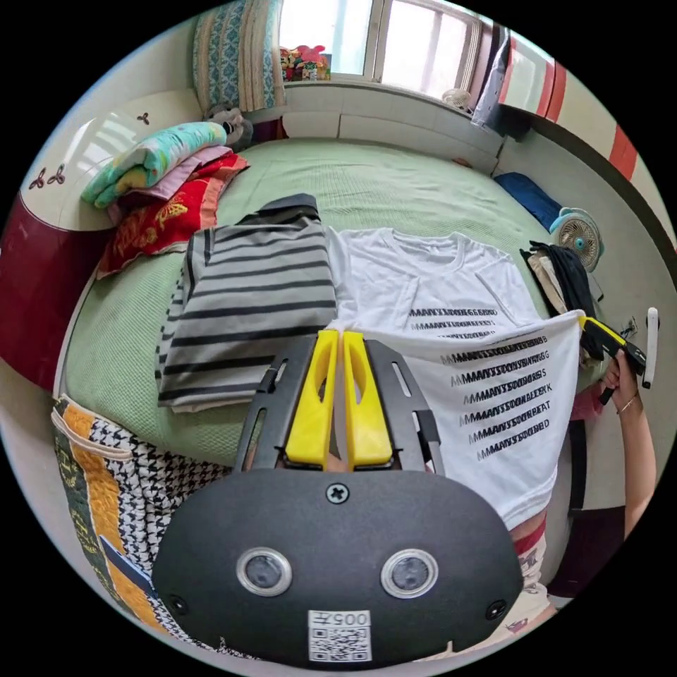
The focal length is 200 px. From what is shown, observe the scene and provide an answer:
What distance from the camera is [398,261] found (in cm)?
37.0

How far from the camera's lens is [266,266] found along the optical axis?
29.3 centimetres

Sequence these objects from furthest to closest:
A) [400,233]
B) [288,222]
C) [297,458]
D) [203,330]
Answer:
1. [400,233]
2. [288,222]
3. [203,330]
4. [297,458]

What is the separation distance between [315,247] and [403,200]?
0.406 metres

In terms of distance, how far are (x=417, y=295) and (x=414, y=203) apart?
0.381m

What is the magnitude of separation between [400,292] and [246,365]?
28.0 centimetres

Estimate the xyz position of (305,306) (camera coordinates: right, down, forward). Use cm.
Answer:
(-5.0, -5.1, 27.3)

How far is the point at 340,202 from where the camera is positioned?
453 mm

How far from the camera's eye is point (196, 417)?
0.240m

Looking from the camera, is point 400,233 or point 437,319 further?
point 400,233

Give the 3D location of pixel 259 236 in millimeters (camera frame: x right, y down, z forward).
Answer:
(-150, -195, 316)

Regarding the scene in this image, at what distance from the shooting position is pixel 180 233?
36.3 centimetres

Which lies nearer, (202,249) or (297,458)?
(297,458)

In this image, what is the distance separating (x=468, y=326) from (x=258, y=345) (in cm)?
36.4

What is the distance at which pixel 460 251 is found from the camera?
41.2 cm

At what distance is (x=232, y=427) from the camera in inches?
9.77

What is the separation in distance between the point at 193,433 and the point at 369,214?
0.591m

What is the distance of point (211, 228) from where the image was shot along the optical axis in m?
0.328

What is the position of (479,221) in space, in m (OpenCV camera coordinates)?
(0.484, -0.423, 0.509)

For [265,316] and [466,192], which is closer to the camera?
[265,316]

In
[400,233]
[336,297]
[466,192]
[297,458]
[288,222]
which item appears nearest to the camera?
[297,458]

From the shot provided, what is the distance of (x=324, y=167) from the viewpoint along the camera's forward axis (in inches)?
23.64

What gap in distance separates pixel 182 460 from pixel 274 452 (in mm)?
442
